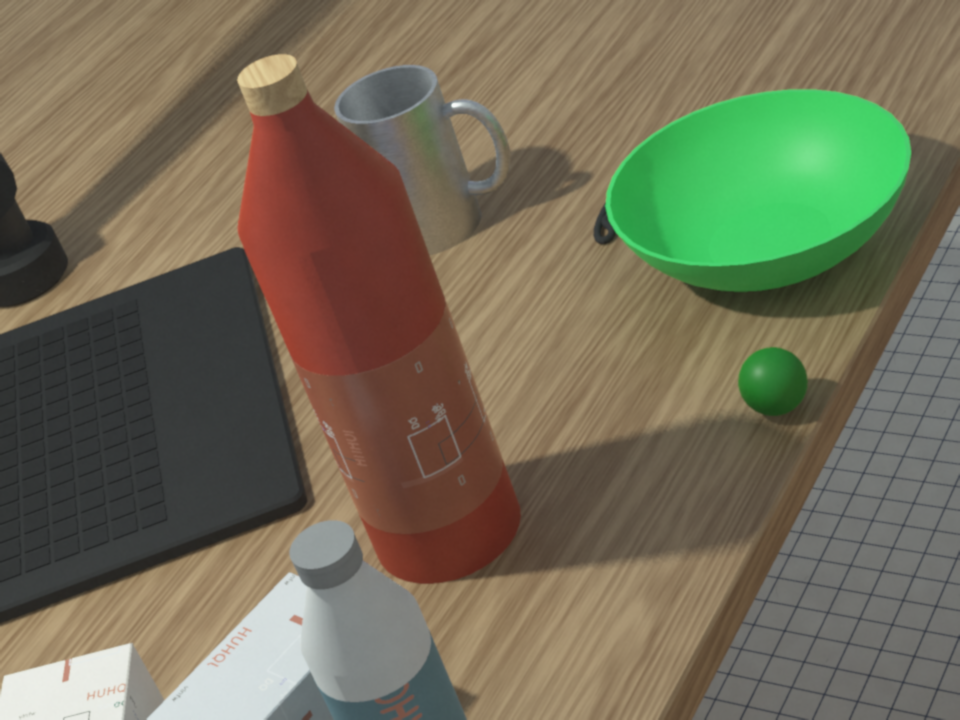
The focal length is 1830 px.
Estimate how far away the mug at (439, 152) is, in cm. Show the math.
Actual size ≈ 12.3 cm
Edges: (383, 69), (480, 212)
Apparent size = √((480 - 383)² + (212 - 69)²) = 173 px
Depth = focal length · actual size / apparent size = 1830 · 12.3 / 173 = 130.1 cm
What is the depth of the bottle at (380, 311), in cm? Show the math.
Actual size ≈ 8.6 cm
Edges: (286, 345), (441, 289)
Apparent size = √((441 - 286)² + (345 - 289)²) = 165 px
Depth = focal length · actual size / apparent size = 1830 · 8.6 / 165 = 95.4 cm
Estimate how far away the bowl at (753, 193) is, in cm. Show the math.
Actual size ≈ 19.0 cm
Edges: (614, 228), (910, 154)
Apparent size = √((910 - 614)² + (228 - 154)²) = 305 px
Depth = focal length · actual size / apparent size = 1830 · 19.0 / 305 = 114.0 cm
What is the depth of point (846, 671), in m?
1.853
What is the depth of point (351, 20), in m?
1.637
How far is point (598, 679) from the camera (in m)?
0.944
